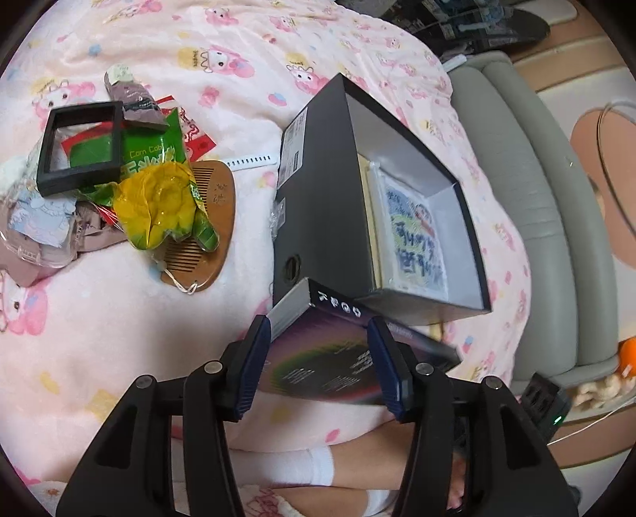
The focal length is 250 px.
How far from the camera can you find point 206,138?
203mm

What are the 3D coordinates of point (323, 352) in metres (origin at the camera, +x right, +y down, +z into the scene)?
(0.004, 0.054, 0.137)

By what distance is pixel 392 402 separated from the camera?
7.0 centimetres

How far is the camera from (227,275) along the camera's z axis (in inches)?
6.91

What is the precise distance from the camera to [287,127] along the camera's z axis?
0.265 metres

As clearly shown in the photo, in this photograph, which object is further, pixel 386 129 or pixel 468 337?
pixel 468 337

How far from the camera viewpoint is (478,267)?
1.054 ft

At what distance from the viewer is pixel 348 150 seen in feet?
0.534

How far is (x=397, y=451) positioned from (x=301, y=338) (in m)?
0.262

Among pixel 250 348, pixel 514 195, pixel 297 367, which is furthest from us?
pixel 514 195

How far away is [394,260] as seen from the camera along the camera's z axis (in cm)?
26.9

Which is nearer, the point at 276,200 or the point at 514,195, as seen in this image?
the point at 276,200

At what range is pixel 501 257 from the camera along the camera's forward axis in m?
0.448

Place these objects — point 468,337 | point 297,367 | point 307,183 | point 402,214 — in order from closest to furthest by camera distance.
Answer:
point 297,367 → point 307,183 → point 402,214 → point 468,337

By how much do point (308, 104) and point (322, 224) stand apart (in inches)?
6.70

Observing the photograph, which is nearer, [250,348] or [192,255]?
[250,348]

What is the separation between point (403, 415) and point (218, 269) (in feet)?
0.493

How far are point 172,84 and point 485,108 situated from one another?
1.161 m

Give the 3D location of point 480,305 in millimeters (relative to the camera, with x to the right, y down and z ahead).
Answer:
(247, 68, 306)

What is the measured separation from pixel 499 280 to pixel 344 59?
1.997 ft

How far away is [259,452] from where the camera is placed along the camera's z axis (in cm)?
15.7

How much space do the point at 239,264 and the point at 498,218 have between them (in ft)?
2.128

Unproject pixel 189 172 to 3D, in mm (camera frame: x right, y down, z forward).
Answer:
(-85, -58, 140)
